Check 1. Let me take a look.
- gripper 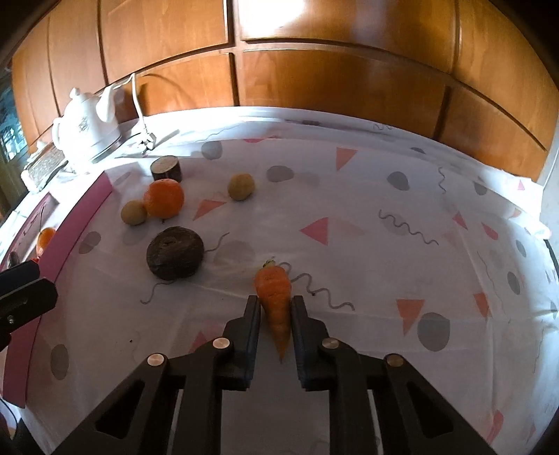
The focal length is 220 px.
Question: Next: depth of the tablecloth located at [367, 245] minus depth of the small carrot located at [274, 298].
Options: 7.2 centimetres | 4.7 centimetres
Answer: 4.7 centimetres

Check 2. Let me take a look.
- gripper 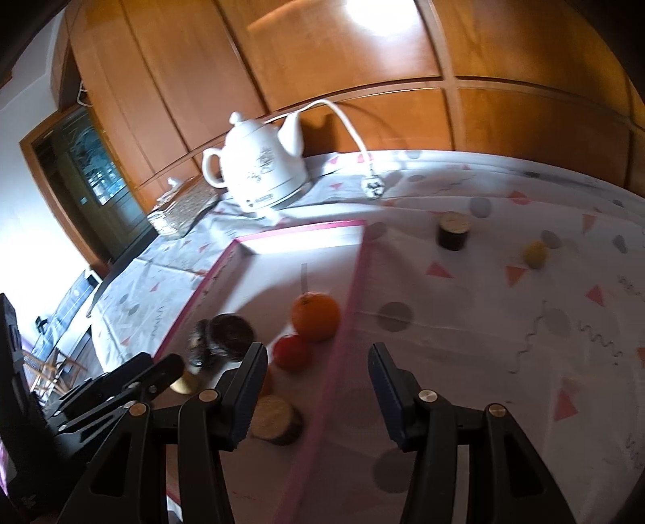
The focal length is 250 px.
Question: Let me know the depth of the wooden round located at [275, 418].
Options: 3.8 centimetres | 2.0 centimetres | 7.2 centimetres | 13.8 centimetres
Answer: 13.8 centimetres

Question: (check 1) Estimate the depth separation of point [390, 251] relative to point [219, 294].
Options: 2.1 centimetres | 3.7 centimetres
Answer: 2.1 centimetres

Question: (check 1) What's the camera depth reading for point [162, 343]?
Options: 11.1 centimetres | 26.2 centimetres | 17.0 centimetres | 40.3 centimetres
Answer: 11.1 centimetres

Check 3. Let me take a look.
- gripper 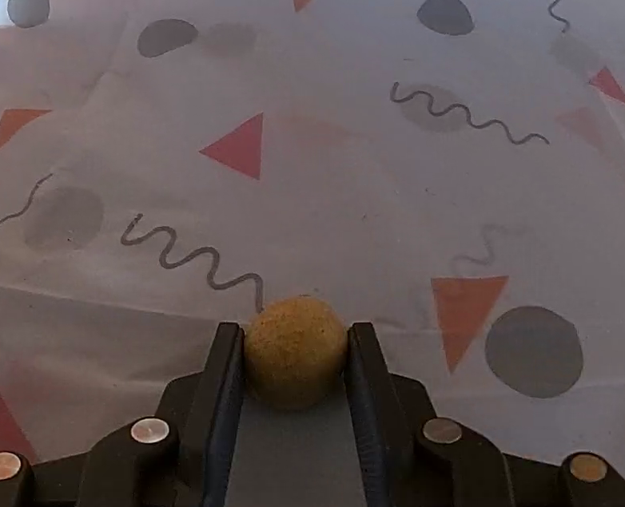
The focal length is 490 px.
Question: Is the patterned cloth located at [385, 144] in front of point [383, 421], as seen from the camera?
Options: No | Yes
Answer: No

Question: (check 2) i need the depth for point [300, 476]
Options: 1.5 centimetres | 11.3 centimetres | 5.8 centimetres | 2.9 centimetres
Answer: 11.3 centimetres

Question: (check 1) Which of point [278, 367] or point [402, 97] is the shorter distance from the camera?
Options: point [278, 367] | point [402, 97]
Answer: point [278, 367]

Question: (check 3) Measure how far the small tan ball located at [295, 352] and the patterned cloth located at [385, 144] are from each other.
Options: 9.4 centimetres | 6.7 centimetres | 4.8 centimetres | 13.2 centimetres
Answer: 9.4 centimetres

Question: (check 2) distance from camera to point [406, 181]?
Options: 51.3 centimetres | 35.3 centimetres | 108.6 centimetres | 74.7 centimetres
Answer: 35.3 centimetres

